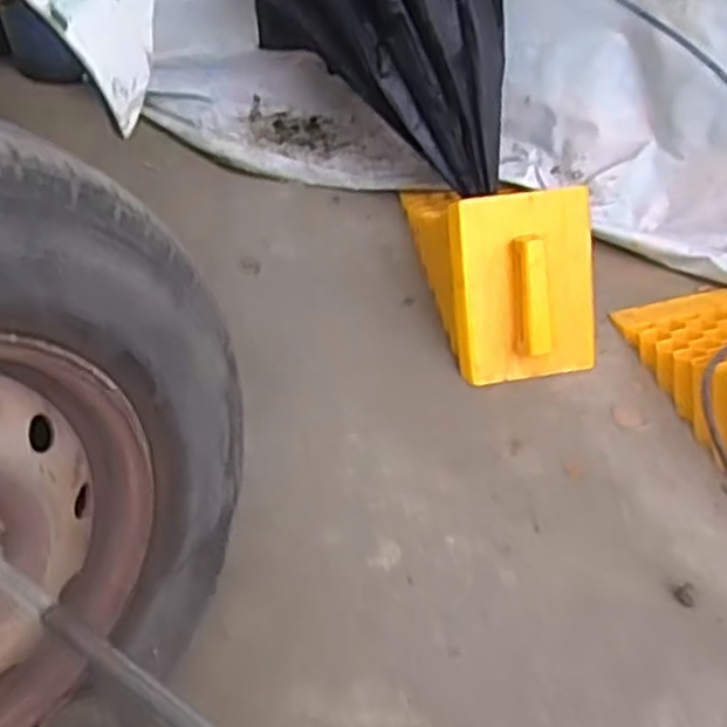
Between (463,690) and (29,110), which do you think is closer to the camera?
(463,690)

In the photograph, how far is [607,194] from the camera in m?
1.40

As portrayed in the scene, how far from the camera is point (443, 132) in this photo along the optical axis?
1265 mm

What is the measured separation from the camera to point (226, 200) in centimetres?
145.3

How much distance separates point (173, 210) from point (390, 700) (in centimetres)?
88.1

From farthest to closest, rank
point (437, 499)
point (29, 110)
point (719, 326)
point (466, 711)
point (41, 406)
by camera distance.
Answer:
point (29, 110), point (719, 326), point (437, 499), point (466, 711), point (41, 406)

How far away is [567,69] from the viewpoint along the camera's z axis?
1.44 m

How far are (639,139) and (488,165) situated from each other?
12.13 inches

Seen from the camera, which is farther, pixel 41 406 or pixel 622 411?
pixel 622 411

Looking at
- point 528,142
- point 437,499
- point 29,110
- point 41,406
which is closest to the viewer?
point 41,406

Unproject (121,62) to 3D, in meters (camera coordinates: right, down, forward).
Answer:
(-0.180, -0.224, 0.663)

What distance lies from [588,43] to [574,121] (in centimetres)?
12.3

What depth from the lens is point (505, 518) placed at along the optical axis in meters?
1.02

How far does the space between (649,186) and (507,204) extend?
0.39 meters

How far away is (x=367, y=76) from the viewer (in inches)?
50.21

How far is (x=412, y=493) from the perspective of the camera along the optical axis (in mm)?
1042

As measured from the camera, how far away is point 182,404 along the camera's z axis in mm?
724

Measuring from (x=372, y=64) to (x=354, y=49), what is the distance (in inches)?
1.36

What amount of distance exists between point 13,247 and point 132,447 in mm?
217

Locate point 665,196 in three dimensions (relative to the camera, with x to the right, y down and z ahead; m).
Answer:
(0.483, -0.265, 1.379)

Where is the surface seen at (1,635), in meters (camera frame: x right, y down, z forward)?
(-0.282, 0.213, 0.682)

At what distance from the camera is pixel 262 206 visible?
4.783 ft

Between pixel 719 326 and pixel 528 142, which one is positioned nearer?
pixel 719 326
